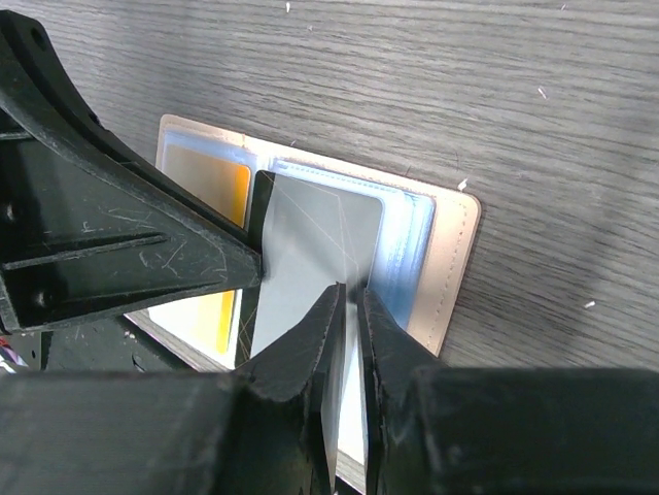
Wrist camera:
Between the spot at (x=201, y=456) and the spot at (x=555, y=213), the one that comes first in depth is the spot at (x=201, y=456).
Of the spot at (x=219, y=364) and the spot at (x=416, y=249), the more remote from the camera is the spot at (x=219, y=364).
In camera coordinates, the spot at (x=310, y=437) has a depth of 71 millimetres.
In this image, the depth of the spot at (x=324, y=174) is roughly 160 millimetres.
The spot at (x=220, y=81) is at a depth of 192 millimetres.
